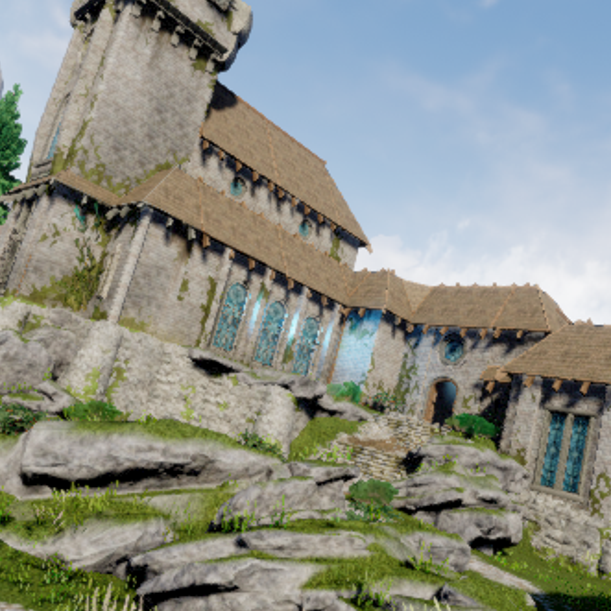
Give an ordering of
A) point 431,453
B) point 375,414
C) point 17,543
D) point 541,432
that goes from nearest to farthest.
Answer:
point 17,543 → point 431,453 → point 541,432 → point 375,414

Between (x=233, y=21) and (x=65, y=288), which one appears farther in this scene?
(x=233, y=21)

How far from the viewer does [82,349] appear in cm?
2574

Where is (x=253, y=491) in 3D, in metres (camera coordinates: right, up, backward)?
(-1.29, -4.71, -14.76)

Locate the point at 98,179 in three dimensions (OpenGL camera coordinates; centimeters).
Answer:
(-1022, 618, -2965)

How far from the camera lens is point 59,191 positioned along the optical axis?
28.3 metres

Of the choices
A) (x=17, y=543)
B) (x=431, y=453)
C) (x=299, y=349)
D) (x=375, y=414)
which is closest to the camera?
(x=17, y=543)

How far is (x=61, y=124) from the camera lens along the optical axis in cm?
2962

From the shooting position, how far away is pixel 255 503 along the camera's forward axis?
13.9m

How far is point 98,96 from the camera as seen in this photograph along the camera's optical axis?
2961 cm

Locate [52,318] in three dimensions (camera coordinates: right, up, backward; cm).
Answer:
(-1173, -64, -2766)

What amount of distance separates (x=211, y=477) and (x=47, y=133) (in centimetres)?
2345

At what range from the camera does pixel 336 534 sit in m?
12.9

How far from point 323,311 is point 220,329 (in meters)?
8.02

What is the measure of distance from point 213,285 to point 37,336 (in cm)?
882

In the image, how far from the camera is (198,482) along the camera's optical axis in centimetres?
1728

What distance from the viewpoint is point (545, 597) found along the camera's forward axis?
1541cm

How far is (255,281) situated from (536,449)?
16.7 meters

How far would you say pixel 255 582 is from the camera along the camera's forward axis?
11799 millimetres

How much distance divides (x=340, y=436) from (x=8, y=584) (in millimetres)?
18544

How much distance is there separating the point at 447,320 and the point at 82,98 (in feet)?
77.1

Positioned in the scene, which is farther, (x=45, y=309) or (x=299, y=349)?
(x=299, y=349)

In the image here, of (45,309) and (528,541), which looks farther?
(45,309)
